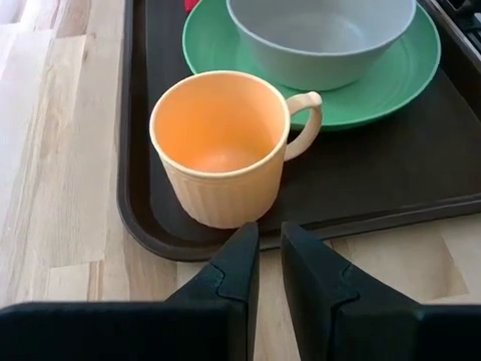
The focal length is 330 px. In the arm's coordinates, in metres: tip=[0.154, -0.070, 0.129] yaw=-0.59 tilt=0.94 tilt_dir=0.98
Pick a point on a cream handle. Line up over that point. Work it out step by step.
Cream handle: pixel (300, 101)
Going straight down, the gripper lands at: (259, 321)
Offset right in the picture ~ 0.027 m
Offset up in the picture ~ 0.122 m
Picture right, in the arm's axes = (cos(yaw), sin(yaw)) = (cos(-0.59), sin(-0.59)) = (0.831, -0.556)
Picture up, in the arm's axes = (-sin(yaw), cos(yaw)) = (0.556, 0.831)
Move = offset right * picture right + offset up * picture up = 0.027 * (0.831, -0.556) + 0.122 * (0.556, 0.831) = (0.090, 0.086) m
Goal = tip + move = (0.154, -0.070) + (0.090, 0.086) = (0.244, 0.016) m
Length of the move = sqrt(0.090**2 + 0.086**2) = 0.124 m
Lined up before moving (within 0.02 m)? 0.124 >= 0.02, so no
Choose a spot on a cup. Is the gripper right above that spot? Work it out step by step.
Cup: pixel (219, 118)
Going straight down, the gripper lands at: (259, 321)
Offset right in the picture ~ -0.029 m
Offset up in the picture ~ 0.129 m
Picture right, in the arm's axes = (cos(yaw), sin(yaw)) = (cos(-0.59), sin(-0.59)) = (0.831, -0.556)
Picture up, in the arm's axes = (-sin(yaw), cos(yaw)) = (0.556, 0.831)
Move = offset right * picture right + offset up * picture up = -0.029 * (0.831, -0.556) + 0.129 * (0.556, 0.831) = (0.048, 0.123) m
Goal = tip + move = (0.154, -0.070) + (0.048, 0.123) = (0.202, 0.053) m
Length of the move = sqrt(0.048**2 + 0.123**2) = 0.132 m
Lined up (within 0.02 m)? 0.132 >= 0.02, so no
